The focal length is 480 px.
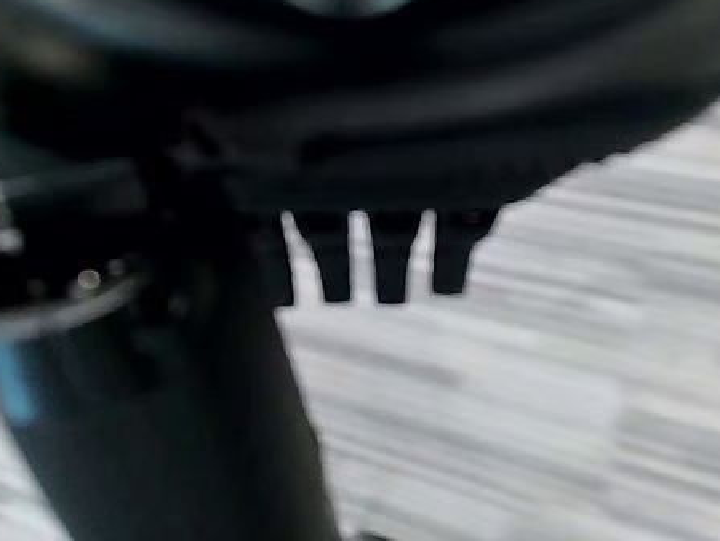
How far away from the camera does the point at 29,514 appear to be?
2.552ft

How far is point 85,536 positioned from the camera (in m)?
0.069

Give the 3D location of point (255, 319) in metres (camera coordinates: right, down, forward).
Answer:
(-0.016, 0.008, 0.074)

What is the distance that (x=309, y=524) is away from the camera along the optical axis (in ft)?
0.276

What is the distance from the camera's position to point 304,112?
0.171ft

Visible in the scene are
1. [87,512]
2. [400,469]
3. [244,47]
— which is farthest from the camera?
[400,469]

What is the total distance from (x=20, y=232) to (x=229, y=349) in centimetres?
3.1

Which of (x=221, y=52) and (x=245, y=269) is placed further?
(x=245, y=269)

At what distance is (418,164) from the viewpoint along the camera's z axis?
62 mm

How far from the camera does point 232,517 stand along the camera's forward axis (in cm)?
7.3

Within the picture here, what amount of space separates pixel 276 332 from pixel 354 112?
40mm

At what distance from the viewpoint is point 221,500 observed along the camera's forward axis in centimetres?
7.1

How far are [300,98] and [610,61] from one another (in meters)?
0.031

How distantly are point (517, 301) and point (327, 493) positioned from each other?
57.0 cm

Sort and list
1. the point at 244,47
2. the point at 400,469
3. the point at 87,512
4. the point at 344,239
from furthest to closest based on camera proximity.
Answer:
the point at 400,469
the point at 344,239
the point at 87,512
the point at 244,47

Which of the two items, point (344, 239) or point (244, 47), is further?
point (344, 239)

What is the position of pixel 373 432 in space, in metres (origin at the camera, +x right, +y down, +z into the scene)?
(0.018, 0.216, 0.627)

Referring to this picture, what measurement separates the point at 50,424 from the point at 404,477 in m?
0.596

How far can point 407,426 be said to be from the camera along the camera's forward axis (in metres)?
0.617

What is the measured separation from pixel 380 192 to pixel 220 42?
1.19 inches

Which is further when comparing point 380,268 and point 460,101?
point 380,268

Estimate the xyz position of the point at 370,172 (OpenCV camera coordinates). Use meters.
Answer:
(0.001, -0.013, 0.064)

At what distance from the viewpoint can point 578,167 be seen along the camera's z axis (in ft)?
0.205
